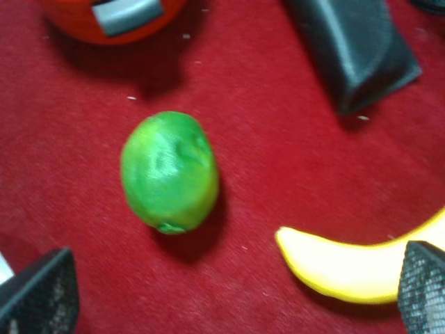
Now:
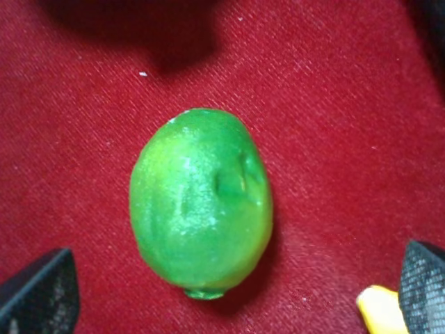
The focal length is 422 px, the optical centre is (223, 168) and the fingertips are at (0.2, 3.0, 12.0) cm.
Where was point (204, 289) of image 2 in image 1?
[171, 222]
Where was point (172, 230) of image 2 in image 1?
[149, 177]
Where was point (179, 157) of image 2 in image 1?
[154, 134]
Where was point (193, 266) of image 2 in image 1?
[162, 200]
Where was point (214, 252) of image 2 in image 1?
[176, 192]
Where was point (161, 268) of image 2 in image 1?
[141, 206]
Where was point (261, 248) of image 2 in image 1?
[210, 198]
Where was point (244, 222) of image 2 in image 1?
[196, 174]
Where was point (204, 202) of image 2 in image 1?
[170, 159]
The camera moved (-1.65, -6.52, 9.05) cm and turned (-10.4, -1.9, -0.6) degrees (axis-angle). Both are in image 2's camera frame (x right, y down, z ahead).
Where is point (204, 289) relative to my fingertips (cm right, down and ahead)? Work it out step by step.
In image 1: (171, 222)
Lens distortion: small
Without the rotation = (171, 222) rotated by (10.4, 1.9, 0.6) degrees = (185, 145)
Disparity in y = 145 - 289 = -144 px
Pixels from centre = 145 - 168 = -23 px
Depth = (focal length * move down - pixels from centre * move ahead) / disparity = (422 * (-6.52) - (-23) * 9.05) / (-144) = (-2751.44 - (-208.15)) / (-144) = -2543.29 / (-144) = 17.7 cm
Right of the camera = (x - centre x) * depth / focal length = (204 - 223) * 17.7 / 422 = -0.8 cm
Down from the camera = (y - centre y) * depth / focal length = (289 - 168) * 17.7 / 422 = 5.1 cm
Offset = (right, down, depth) - fingertips = (-0.8, 5.1, 17.7) - (0.2, 3.0, 12.0) = (-1.0, 2.1, 5.7) cm
Between the fingers? no
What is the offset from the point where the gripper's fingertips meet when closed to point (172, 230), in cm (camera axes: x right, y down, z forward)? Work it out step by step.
In image 1: (149, 177)
Lens distortion: small
Without the rotation = (149, 177) rotated by (10.4, 1.9, 0.6) degrees = (163, 99)
Disparity in y = 99 - 230 = -131 px
Pixels from centre = 99 - 168 = -69 px
Depth = (focal length * move down - pixels from centre * move ahead) / disparity = (422 * (-6.52) - (-69) * 9.05) / (-131) = (-2751.44 - (-624.45)) / (-131) = -2126.99 / (-131) = 16.2 cm
Right of the camera = (x - centre x) * depth / focal length = (172 - 223) * 16.2 / 422 = -2.0 cm
Down from the camera = (y - centre y) * depth / focal length = (230 - 168) * 16.2 / 422 = 2.4 cm
Offset = (right, down, depth) - fingertips = (-2.0, 2.4, 16.2) - (0.2, 3.0, 12.0) = (-2.2, -0.6, 4.2) cm
Between the fingers? no
